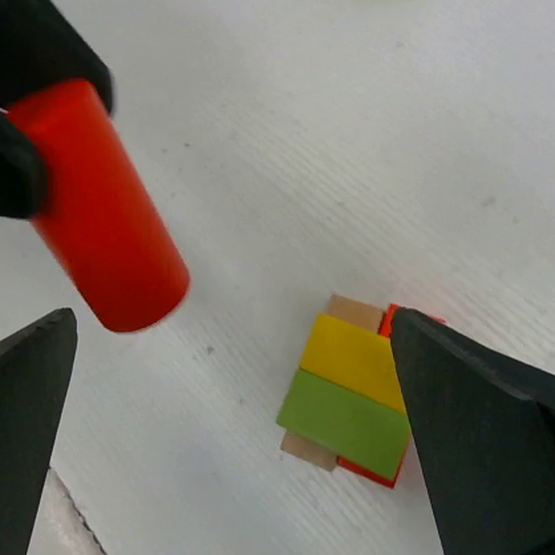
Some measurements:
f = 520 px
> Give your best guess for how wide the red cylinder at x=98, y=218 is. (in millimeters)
22 millimeters
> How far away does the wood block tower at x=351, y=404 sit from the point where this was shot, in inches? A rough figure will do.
8 inches
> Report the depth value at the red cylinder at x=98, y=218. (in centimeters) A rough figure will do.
10 centimeters
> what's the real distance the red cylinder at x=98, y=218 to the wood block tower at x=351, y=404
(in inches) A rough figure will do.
6 inches
